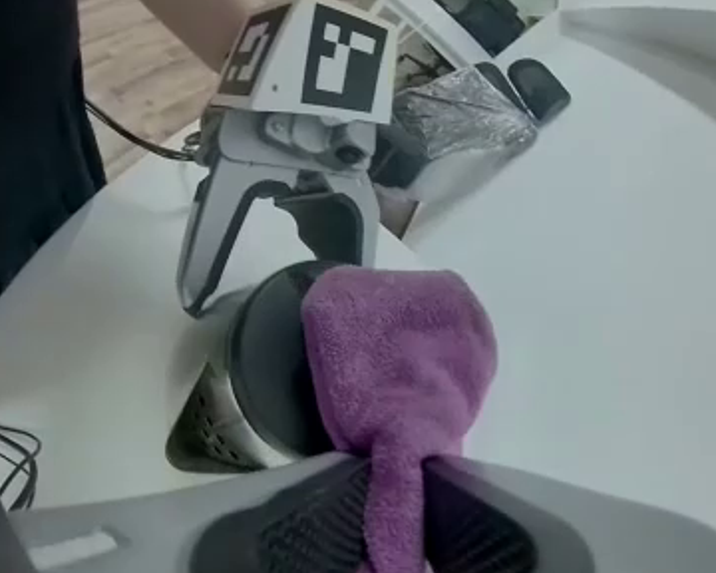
Prompt: If you measured from the camera, would the spot at (x=116, y=299) or the spot at (x=516, y=211) be closer?
Response: Closer: the spot at (x=116, y=299)

Prompt: I need to know: is the spot at (x=561, y=70) nearer the camera than the spot at (x=263, y=42) is? Yes or no?
Response: No

Prompt: whats closer to the camera the spot at (x=510, y=205) or the spot at (x=368, y=530)
Response: The spot at (x=368, y=530) is in front.

